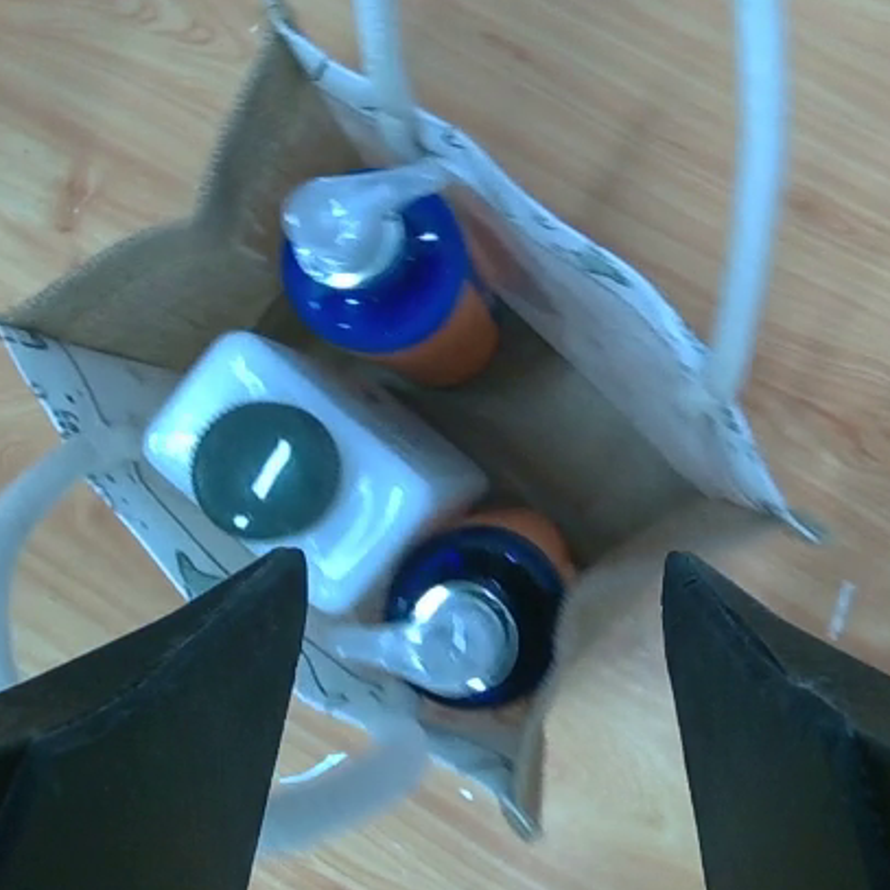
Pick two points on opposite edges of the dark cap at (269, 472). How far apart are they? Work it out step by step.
Actual size ≈ 3.7 cm
Endpoints: (191, 472), (340, 472)
Size in the image = 340 - 191 = 149 px
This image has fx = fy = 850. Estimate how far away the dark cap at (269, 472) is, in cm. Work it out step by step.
Distance from the camera = focal length · actual size / size in the image = 850 · 3.7 / 149 = 21.1 cm
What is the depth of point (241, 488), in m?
0.210
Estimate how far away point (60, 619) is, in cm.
40.0
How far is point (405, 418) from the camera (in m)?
0.319
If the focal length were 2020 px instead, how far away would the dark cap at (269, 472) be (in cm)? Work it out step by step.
Distance from the camera = focal length · actual size / size in the image = 2020 · 3.7 / 149 = 50.2 cm
